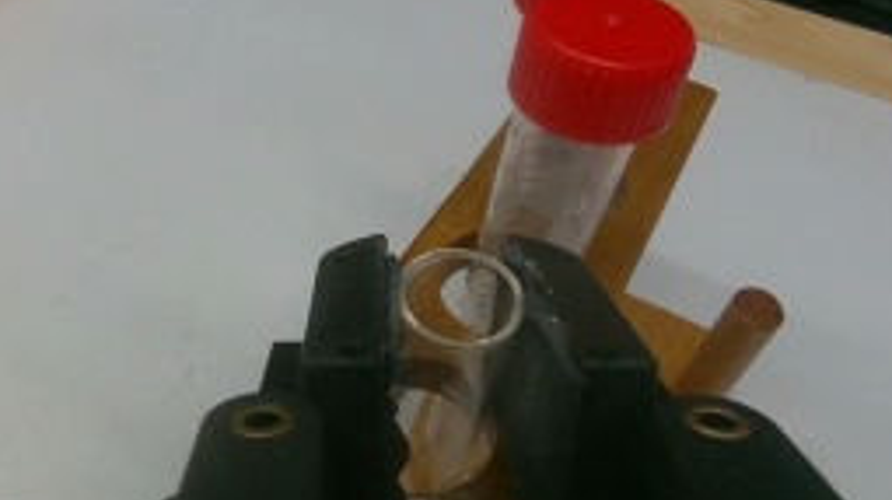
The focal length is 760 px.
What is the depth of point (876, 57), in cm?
36.5
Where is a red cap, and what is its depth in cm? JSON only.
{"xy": [603, 47], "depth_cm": 8.7}
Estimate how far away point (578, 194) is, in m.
0.098
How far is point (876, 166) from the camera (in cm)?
27.9
